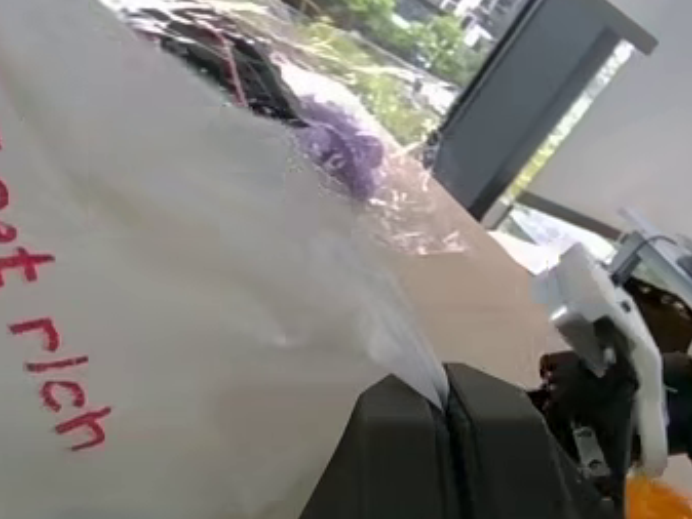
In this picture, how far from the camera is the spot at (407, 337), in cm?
9.8 centimeters from the camera.
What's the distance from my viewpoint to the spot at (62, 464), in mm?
Looks like 95 millimeters.
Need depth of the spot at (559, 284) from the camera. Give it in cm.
33.9 centimeters from the camera.
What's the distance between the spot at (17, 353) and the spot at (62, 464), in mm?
15 millimeters or so.
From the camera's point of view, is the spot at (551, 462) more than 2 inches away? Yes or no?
Yes
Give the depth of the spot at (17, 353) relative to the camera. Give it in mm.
About 100 millimeters from the camera.
